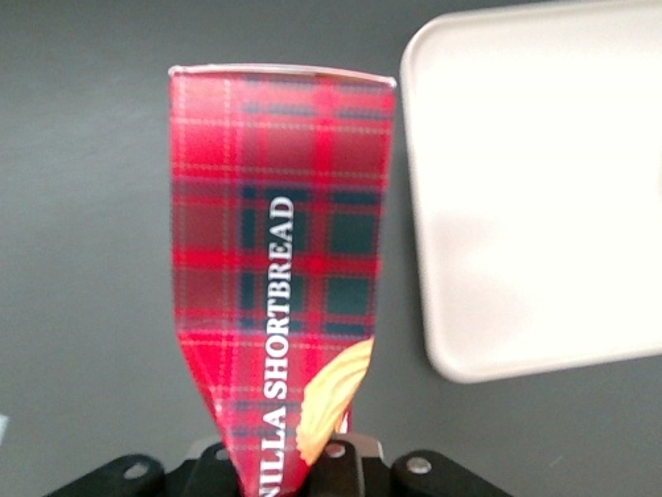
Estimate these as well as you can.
The distance from the box at (280, 261) to the point at (323, 35) is 11.9 inches.
Out of the point at (595, 496) and the box at (280, 261), the one further from the camera is the point at (595, 496).
By my estimate, the point at (371, 139) is 3.4 inches from the camera.
